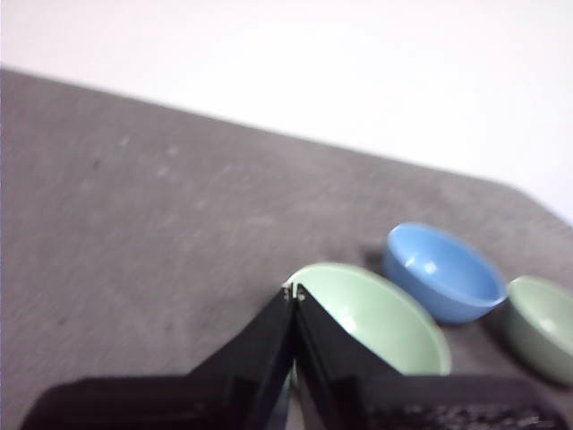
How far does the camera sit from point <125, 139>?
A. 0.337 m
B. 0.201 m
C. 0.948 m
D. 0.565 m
D
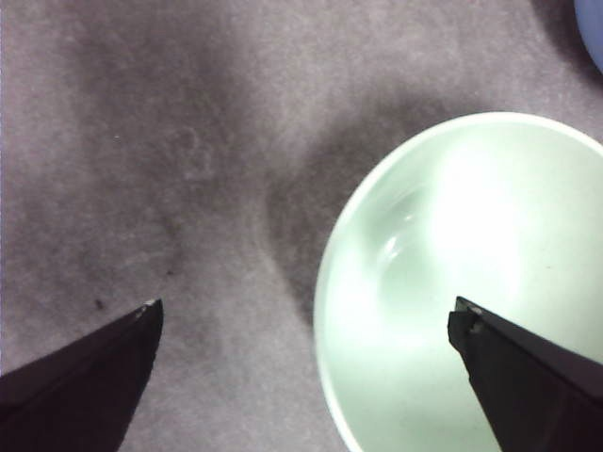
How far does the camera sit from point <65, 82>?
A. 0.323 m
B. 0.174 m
B
